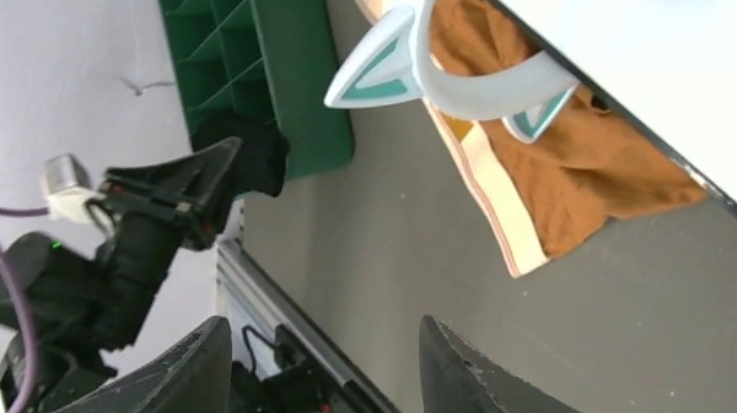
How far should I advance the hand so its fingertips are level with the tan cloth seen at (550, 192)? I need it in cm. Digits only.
19.4
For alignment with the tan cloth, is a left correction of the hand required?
no
